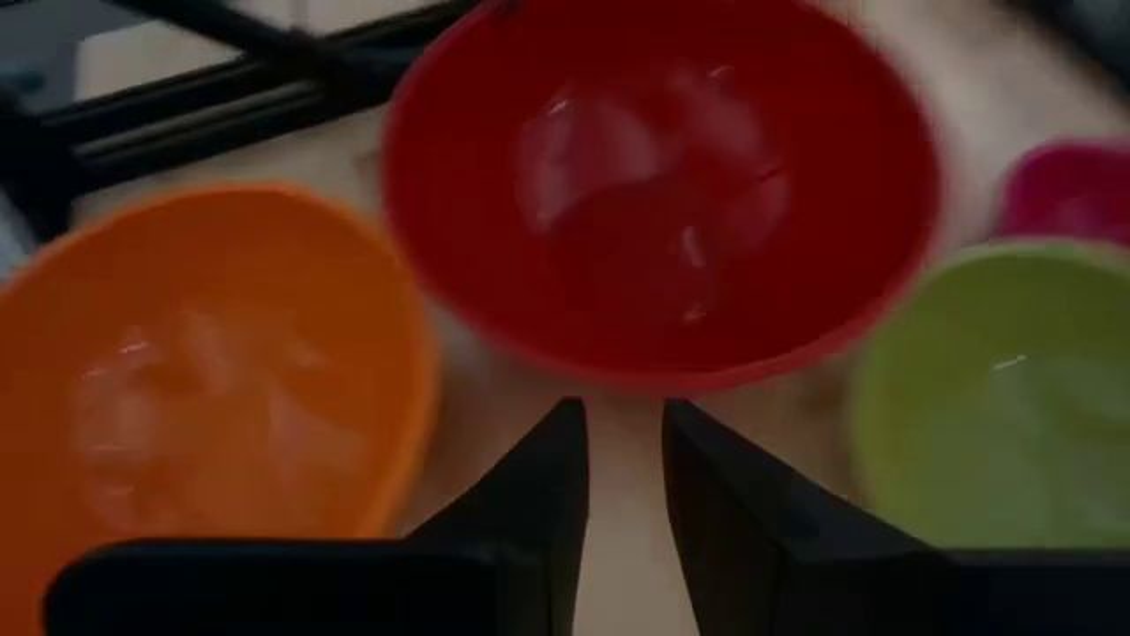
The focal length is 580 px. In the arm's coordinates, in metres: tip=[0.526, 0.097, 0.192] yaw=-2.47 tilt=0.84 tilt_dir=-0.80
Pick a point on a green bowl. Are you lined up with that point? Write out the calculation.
Green bowl: pixel (998, 389)
Where the gripper would land, going straight down: (633, 539)
Gap right in the image ~ 0.196 m
Gap up in the image ~ 0.073 m
Image right, in the arm's axes = (cos(yaw), sin(yaw)) = (cos(-2.47), sin(-2.47)) = (-0.783, -0.622)
Image up, in the arm's axes = (-sin(yaw), cos(yaw)) = (0.622, -0.783)
Move = gap right * image right + gap up * image up = 0.196 * (-0.783, -0.622) + 0.073 * (0.622, -0.783) = (-0.108, -0.179) m
New position = tip + move = (0.526, 0.097) + (-0.108, -0.179) = (0.418, -0.082) m
Distance to move = sqrt((-0.108)**2 + (-0.179)**2) = 0.209 m
Lined up (within 0.02 m)? 0.209 >= 0.02, so no
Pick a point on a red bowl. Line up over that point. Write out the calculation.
Red bowl: pixel (662, 195)
Where the gripper would land, going straight down: (633, 539)
Gap right in the image ~ 0.026 m
Gap up in the image ~ 0.182 m
Image right, in the arm's axes = (cos(yaw), sin(yaw)) = (cos(-2.47), sin(-2.47)) = (-0.783, -0.622)
Image up, in the arm's axes = (-sin(yaw), cos(yaw)) = (0.622, -0.783)
Move = gap right * image right + gap up * image up = 0.026 * (-0.783, -0.622) + 0.182 * (0.622, -0.783) = (0.093, -0.159) m
New position = tip + move = (0.526, 0.097) + (0.093, -0.159) = (0.619, -0.062) m
Distance to move = sqrt(0.093**2 + (-0.159)**2) = 0.184 m
Lined up to begin with (within 0.02 m)? 0.184 >= 0.02, so no
